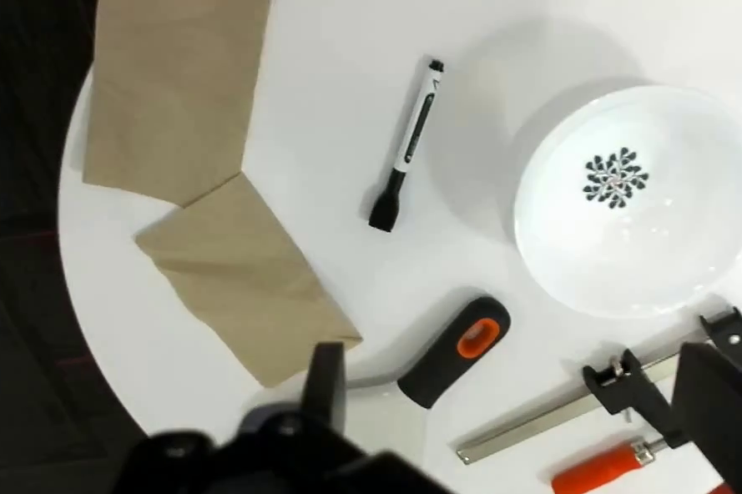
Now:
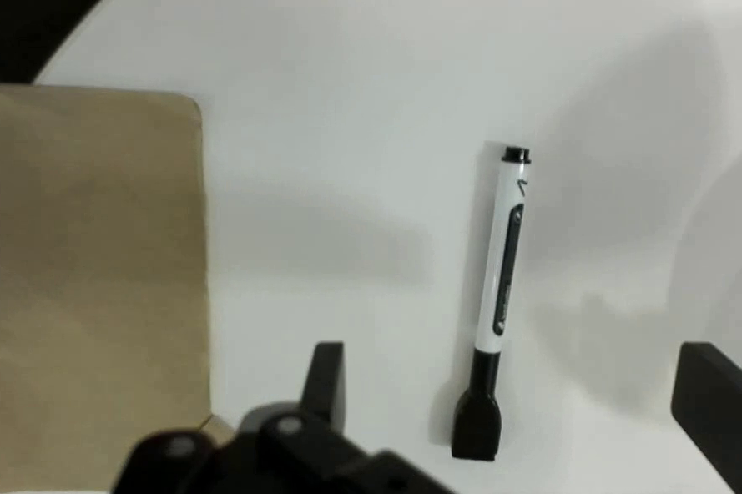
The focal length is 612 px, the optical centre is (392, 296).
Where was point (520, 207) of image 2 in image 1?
[432, 95]
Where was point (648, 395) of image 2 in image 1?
[476, 212]
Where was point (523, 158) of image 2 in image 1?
[439, 68]
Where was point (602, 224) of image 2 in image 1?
[474, 115]
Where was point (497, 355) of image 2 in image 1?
[404, 174]
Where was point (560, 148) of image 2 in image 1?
[461, 67]
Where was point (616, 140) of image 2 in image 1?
[491, 71]
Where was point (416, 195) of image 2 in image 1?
[379, 74]
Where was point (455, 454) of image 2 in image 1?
[370, 224]
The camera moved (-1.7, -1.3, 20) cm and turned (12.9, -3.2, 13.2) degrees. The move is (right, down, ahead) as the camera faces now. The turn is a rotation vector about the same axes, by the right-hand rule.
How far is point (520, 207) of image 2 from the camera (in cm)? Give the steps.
Match in image 1: (432, 95)
Lens distortion: small
Corrected for the turn = (432, 95) rotated by (-12.9, 3.2, -13.2) degrees = (434, 231)
Disparity in x = 434 - 520 = -86 px
Pixels from centre = 434 - 392 = 42 px
Depth = (focal length * move right - pixels from centre * move ahead) / disparity = (612 * (-1.7) - 42 * 20) / (-86) = (-1040.4 - 840) / (-86) = -1880.4 / (-86) = 21.9 cm
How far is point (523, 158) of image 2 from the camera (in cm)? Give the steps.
Match in image 1: (439, 68)
Lens distortion: small
Corrected for the turn = (439, 68) rotated by (-12.9, 3.2, -13.2) degrees = (434, 205)
Disparity in x = 434 - 523 = -89 px
Pixels from centre = 434 - 392 = 42 px
Depth = (focal length * move right - pixels from centre * move ahead) / disparity = (612 * (-1.7) - 42 * 20) / (-89) = (-1040.4 - 840) / (-89) = -1880.4 / (-89) = 21.1 cm
